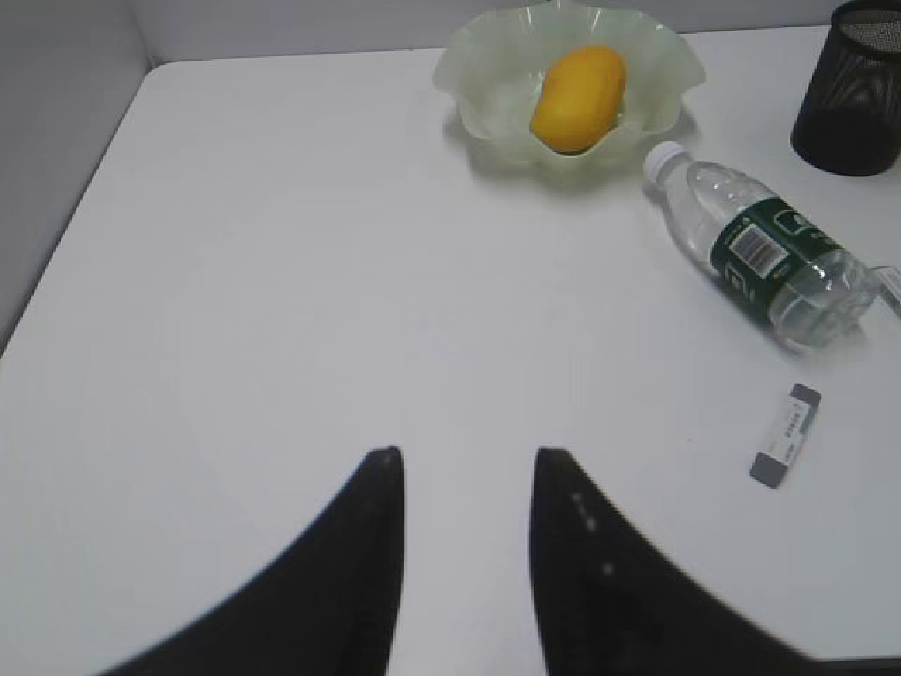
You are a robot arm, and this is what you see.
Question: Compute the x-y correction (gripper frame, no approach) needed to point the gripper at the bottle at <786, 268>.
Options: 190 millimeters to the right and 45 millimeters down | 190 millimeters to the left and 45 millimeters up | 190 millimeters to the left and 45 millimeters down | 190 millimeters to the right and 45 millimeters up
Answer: 190 millimeters to the right and 45 millimeters down

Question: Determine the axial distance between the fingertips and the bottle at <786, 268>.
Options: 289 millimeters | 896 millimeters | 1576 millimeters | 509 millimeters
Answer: 289 millimeters

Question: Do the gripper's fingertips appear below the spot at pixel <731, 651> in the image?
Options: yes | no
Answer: no

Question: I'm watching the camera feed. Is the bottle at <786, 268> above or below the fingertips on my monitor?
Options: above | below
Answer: above

